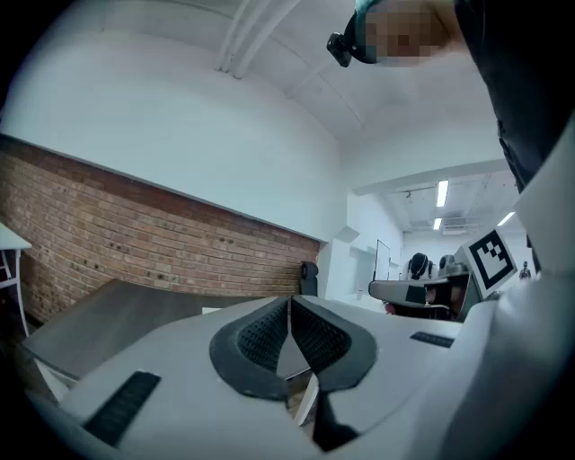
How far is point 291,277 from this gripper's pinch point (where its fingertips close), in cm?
136.8

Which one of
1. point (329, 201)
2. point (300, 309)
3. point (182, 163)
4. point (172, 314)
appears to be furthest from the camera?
point (329, 201)

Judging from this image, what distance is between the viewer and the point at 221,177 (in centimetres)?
88.8

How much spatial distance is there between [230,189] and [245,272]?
690 mm

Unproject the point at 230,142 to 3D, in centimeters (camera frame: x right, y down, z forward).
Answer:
(-46.5, -69.6, 92.9)

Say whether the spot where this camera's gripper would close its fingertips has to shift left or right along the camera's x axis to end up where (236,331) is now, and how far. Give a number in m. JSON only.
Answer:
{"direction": "left", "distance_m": 0.036}

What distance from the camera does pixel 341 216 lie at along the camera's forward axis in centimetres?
155.6

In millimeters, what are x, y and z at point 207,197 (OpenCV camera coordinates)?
(-551, -216, 823)

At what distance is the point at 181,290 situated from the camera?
77.0cm

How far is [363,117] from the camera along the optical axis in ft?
5.401

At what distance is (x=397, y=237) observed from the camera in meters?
4.307

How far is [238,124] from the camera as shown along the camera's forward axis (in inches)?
38.14

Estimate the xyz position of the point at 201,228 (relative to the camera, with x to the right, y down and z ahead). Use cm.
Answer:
(-64.5, -0.3, 90.7)

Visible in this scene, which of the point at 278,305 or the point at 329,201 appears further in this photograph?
the point at 329,201

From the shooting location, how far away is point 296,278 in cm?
144.3

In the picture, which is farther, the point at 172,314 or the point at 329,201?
the point at 329,201

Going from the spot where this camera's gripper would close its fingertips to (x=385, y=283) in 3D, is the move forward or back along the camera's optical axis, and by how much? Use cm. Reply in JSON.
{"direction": "forward", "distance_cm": 2.3}

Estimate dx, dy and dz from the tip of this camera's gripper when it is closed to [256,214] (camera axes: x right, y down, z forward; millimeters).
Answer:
(-262, -171, 940)

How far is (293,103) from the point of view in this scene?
4.695 ft

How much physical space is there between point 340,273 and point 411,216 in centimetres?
448.0

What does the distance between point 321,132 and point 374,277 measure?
2511mm

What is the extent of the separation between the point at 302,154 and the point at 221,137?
0.885 meters

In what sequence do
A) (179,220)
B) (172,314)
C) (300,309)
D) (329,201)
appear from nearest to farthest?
(300,309) < (172,314) < (179,220) < (329,201)

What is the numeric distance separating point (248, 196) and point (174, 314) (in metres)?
0.904

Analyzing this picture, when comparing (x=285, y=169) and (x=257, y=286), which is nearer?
(x=257, y=286)

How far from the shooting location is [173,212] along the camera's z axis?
0.788m

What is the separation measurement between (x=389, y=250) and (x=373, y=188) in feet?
7.212
